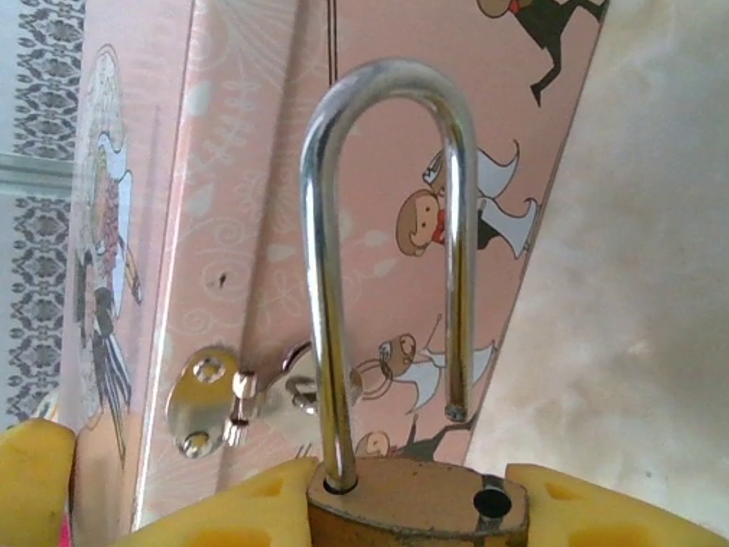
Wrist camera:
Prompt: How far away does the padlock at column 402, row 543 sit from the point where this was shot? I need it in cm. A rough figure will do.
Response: Depth: 7 centimetres.

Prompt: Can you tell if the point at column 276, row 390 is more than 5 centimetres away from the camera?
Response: yep

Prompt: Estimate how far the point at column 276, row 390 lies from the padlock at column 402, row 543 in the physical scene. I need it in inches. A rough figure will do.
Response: ~2 inches

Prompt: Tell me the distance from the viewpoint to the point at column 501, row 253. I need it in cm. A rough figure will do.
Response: I'd say 13 centimetres.

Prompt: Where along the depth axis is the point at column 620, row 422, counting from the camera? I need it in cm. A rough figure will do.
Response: The point at column 620, row 422 sits about 12 centimetres away.

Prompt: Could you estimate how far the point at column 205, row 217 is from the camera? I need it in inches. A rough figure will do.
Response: Somewhere near 4 inches.

